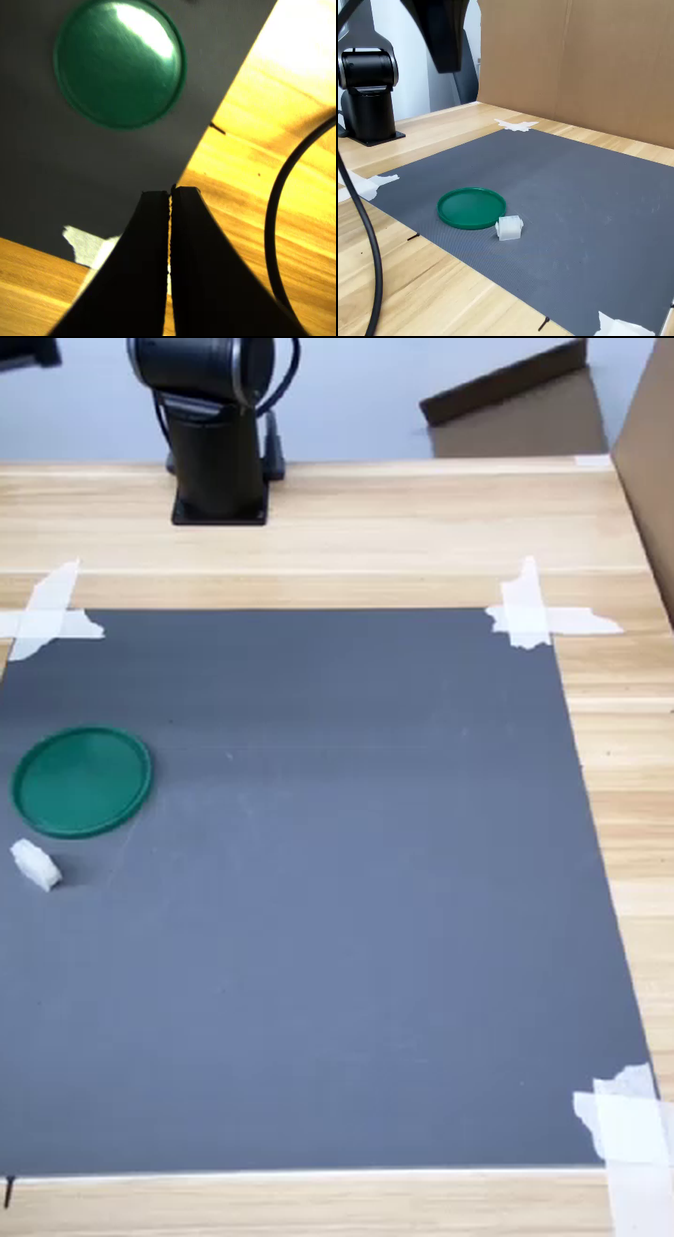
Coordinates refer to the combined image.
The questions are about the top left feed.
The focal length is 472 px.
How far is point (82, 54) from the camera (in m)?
0.29
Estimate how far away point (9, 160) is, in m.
0.30
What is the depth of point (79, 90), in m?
0.29
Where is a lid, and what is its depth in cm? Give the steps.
Pixel: (119, 60)
Edges: (67, 21), (175, 101)
Size in pixels = √((175 − 67)² + (101 − 21)²) = 134 px
True size ≈ 8.0 cm
Distance = focal length × true size ÷ size in pixels = 472 × 8.0 ÷ 134 = 28.2 cm
